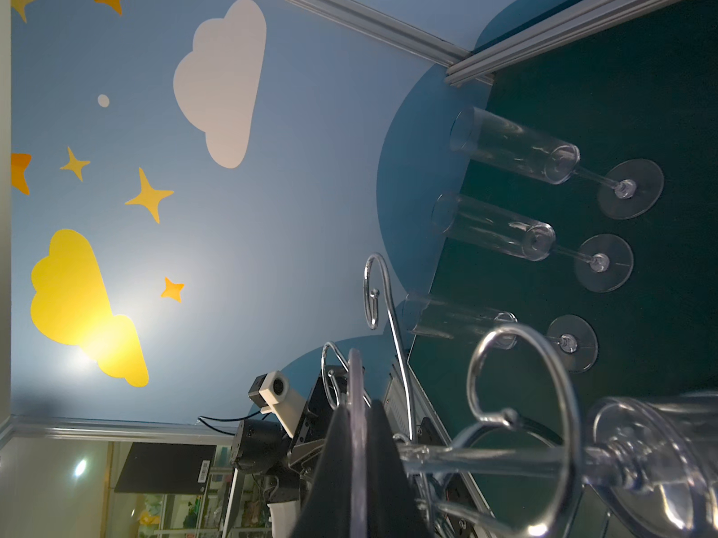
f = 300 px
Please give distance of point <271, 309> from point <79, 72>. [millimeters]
The actual distance between point <271, 309> and point <79, 72> is close to 604 mm.
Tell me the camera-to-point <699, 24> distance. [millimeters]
From where the picture was taken, point <699, 24> is about 325 mm away.
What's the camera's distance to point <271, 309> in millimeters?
Point <271, 309> appears at a camera distance of 790 mm.
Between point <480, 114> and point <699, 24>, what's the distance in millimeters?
The distance separating point <480, 114> and point <699, 24> is roughly 281 mm.
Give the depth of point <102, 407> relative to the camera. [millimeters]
The estimated depth of point <102, 407> from the camera is 777 mm.
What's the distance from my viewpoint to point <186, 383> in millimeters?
Looking through the camera, point <186, 383> is about 807 mm away.
